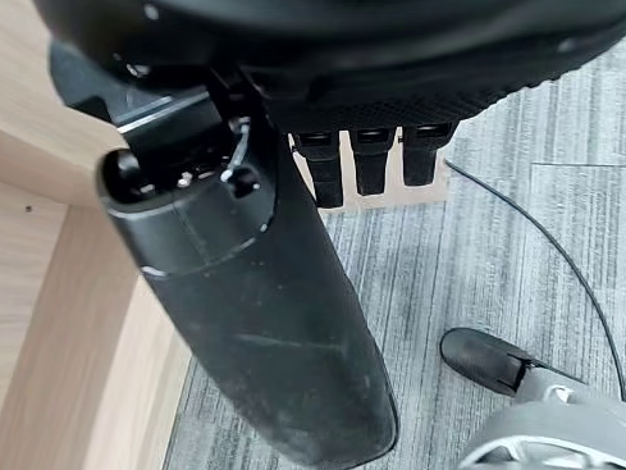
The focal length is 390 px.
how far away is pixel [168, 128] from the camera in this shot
6.2 centimeters
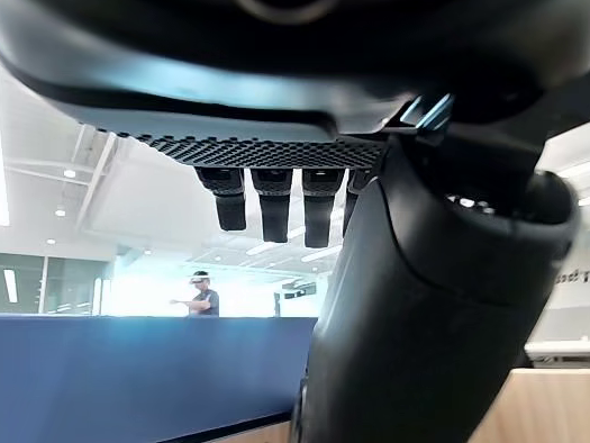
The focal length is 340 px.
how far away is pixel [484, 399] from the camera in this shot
6.4 centimeters
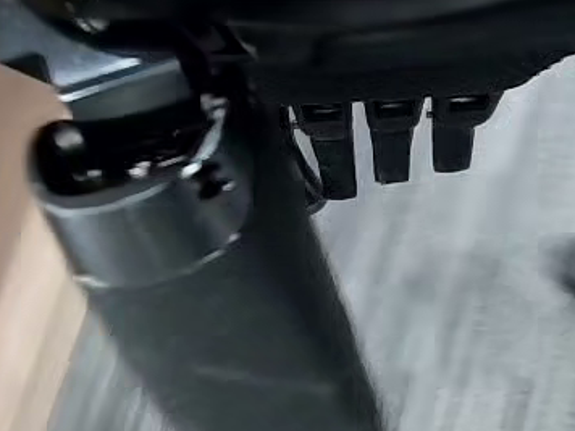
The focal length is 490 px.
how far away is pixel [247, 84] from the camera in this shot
6.6 centimeters
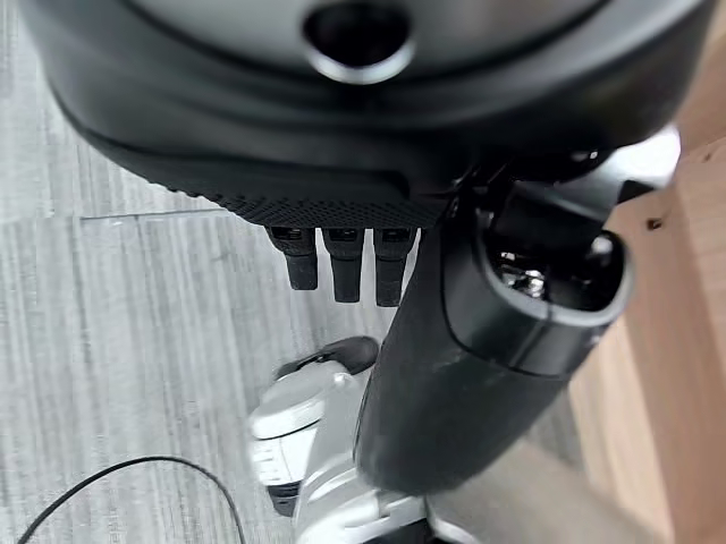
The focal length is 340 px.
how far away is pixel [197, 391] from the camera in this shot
57.3 centimeters
